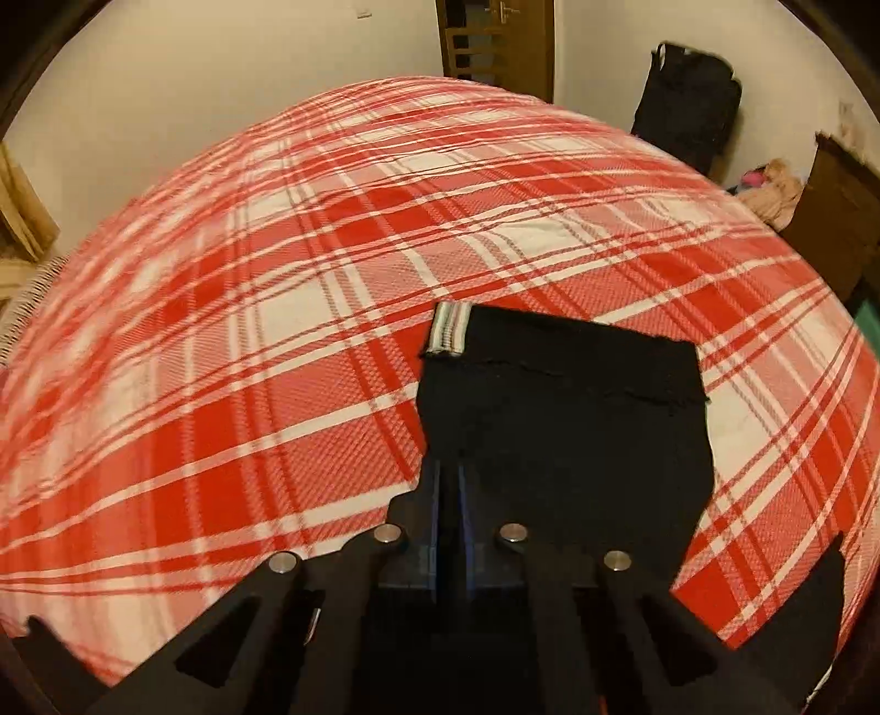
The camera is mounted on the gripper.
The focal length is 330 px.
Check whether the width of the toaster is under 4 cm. Not in the image
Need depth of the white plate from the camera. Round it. Not found
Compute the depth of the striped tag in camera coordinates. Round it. 16 cm
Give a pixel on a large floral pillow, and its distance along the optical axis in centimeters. Not found
